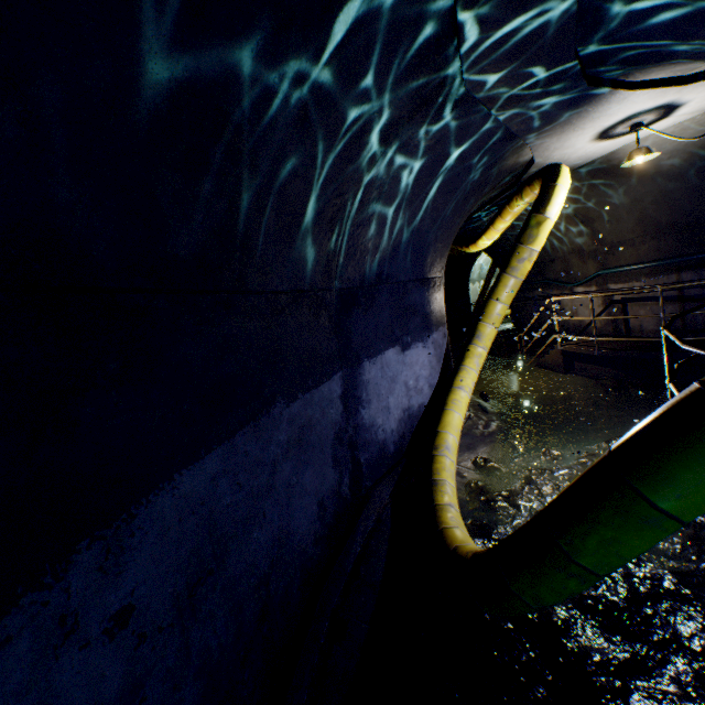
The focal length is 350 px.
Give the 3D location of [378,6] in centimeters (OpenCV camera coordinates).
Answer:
(16, -209, 212)

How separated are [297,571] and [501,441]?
4.55m

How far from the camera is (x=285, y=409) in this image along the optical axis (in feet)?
9.84

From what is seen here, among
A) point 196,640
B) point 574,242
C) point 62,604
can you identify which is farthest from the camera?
point 574,242

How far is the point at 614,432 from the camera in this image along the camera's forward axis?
606 cm

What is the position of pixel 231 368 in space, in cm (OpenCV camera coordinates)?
(-79, 10, 231)

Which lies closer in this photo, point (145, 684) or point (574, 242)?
point (145, 684)

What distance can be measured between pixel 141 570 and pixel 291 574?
153 cm

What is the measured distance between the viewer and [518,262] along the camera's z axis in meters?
5.82

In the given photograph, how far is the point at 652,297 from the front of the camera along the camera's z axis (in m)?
7.74

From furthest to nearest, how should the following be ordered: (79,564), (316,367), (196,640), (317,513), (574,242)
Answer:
(574,242) > (316,367) > (317,513) > (196,640) > (79,564)

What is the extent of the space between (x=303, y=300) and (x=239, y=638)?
2.54m

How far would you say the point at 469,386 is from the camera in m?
5.82

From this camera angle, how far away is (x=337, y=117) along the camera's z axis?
8.82ft

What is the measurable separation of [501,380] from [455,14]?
9.46 meters

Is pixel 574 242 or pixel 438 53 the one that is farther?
pixel 574 242

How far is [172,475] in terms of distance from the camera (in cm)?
169

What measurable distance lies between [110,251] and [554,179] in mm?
6401

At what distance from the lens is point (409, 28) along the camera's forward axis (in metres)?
2.42

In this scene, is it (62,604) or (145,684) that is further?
(145,684)

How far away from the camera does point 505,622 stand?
108 inches

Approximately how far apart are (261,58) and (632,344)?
29.3 feet

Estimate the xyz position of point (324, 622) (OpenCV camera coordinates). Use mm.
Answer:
(-229, 2203, 2871)
